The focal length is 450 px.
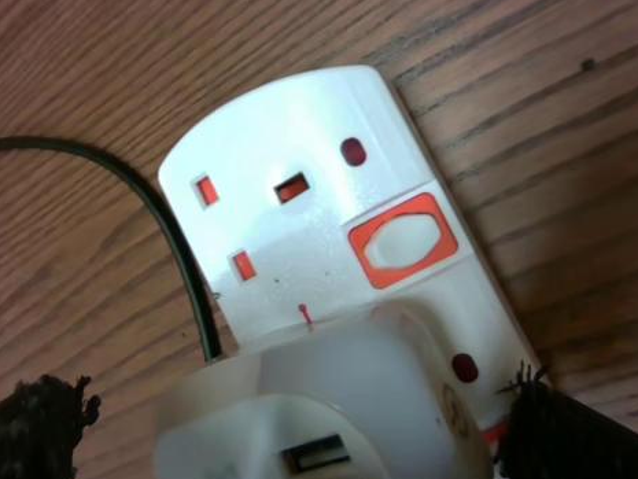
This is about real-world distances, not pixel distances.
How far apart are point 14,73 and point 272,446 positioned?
17.9 centimetres

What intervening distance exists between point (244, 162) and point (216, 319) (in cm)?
6.3

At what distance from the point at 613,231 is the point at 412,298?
52 mm

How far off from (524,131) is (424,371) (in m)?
0.069

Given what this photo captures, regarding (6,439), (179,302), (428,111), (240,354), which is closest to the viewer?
(6,439)

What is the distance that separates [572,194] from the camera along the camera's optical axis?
0.111m

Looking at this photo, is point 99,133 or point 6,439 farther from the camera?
point 99,133

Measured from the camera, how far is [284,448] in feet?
0.263

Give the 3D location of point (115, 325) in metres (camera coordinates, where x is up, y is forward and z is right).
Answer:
(-0.034, 0.172, -0.080)

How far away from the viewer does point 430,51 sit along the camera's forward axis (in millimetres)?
118

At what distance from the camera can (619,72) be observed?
0.105 metres

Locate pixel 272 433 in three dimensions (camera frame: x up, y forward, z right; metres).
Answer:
(-0.035, 0.080, -0.009)

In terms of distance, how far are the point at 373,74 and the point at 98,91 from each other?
10.9cm

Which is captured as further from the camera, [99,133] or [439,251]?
[99,133]

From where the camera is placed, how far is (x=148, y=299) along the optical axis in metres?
0.164

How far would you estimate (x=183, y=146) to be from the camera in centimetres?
11.8

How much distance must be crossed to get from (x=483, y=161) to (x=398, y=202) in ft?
0.098

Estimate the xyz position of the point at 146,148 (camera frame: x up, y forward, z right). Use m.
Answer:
(0.032, 0.154, -0.061)

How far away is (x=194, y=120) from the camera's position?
0.146 meters

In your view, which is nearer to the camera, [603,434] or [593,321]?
[603,434]

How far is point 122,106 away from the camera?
155mm

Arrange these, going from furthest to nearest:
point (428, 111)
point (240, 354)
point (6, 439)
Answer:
point (428, 111) > point (240, 354) > point (6, 439)

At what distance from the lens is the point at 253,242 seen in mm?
115
